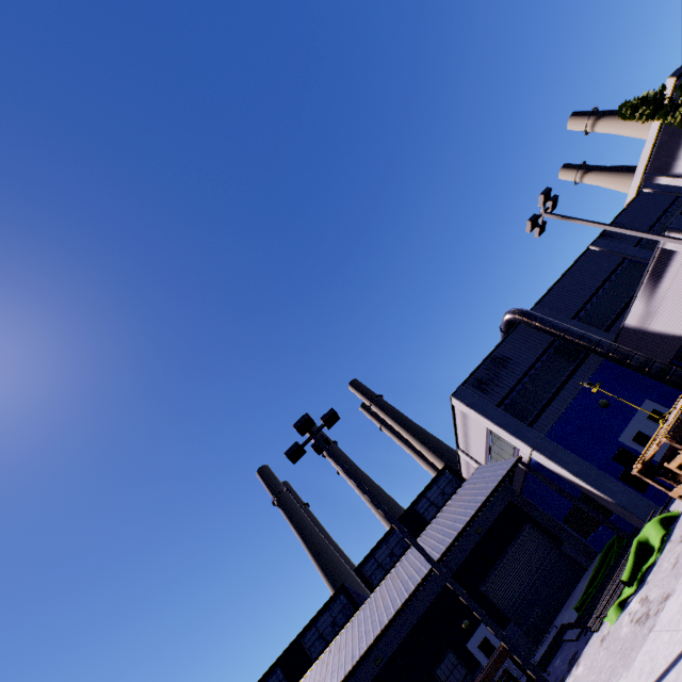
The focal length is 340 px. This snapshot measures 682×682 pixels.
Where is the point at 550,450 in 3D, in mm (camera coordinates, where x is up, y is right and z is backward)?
(-5510, 10564, -17203)

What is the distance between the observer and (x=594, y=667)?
10297mm

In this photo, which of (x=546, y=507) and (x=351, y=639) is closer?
(x=351, y=639)

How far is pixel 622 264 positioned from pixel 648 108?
1330cm

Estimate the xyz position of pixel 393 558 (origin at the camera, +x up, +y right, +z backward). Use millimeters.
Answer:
(-16236, 3930, -25406)

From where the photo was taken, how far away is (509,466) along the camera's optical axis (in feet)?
61.7

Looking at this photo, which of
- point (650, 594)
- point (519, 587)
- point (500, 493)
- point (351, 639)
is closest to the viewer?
point (650, 594)

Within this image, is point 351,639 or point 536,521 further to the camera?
point 536,521

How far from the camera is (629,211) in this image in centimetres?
2620

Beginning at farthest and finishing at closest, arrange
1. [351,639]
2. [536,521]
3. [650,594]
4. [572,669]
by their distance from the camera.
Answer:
[536,521] > [351,639] > [572,669] > [650,594]

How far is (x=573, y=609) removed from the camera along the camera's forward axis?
14.8 m

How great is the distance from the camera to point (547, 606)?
19.3m

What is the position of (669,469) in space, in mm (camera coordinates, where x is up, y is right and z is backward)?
(-4280, 10959, -11367)

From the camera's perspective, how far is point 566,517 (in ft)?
68.0

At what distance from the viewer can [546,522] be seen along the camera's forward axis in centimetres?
2134

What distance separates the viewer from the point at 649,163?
138 feet

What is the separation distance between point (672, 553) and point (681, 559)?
119cm

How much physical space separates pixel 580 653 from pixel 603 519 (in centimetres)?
593

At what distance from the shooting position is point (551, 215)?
16641mm

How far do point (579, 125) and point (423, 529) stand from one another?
59.2 metres

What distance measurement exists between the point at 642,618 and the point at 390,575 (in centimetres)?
1514

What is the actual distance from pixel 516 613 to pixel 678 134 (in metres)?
51.6
